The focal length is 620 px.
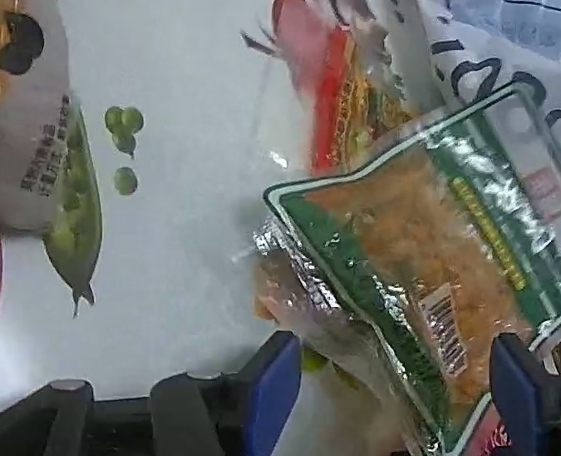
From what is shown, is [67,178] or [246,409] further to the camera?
[67,178]

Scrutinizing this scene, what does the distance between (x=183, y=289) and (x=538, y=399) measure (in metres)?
0.097

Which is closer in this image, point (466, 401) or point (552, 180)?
point (466, 401)

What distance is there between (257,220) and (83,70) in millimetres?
69

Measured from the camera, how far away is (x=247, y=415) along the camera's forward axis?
10.4 cm

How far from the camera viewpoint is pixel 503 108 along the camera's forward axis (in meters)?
0.244

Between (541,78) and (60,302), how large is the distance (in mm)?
205

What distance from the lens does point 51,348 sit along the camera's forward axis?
0.448ft

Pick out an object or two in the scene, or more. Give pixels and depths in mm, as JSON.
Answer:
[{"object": "green packet", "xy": [456, 246], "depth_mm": 219}, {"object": "floral bedsheet", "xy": [182, 30], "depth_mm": 192}]

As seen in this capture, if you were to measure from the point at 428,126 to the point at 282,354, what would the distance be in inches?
5.52

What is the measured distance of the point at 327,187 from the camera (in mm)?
193

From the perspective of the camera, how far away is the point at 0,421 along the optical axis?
89 millimetres

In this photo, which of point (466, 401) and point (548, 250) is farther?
point (548, 250)

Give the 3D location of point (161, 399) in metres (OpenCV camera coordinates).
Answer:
(-0.020, 0.028, 0.099)

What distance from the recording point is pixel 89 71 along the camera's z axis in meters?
0.166

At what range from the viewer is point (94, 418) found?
0.097 metres

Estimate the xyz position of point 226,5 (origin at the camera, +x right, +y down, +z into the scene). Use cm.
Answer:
(-2.1, -7.8, 21.0)

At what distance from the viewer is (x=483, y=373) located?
0.638 feet
